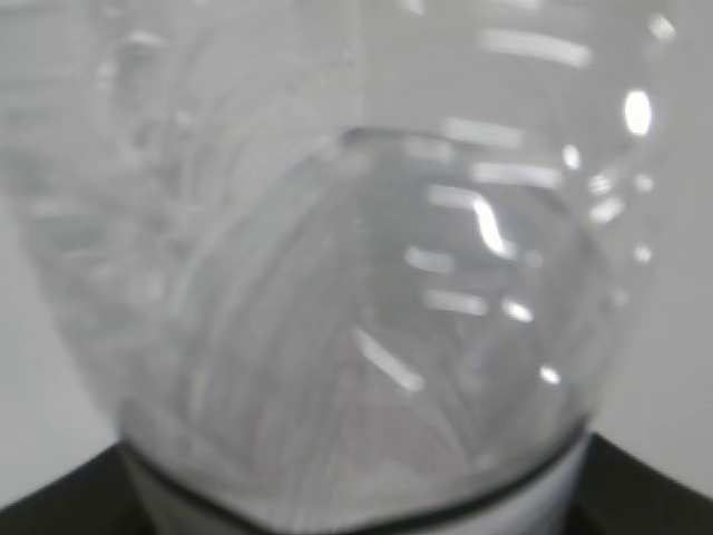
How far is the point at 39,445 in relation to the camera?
202mm

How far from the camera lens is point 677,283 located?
24.4cm

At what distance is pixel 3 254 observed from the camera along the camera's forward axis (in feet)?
0.710

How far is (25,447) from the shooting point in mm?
200

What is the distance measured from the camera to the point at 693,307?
241 mm

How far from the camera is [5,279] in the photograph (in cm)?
21.6
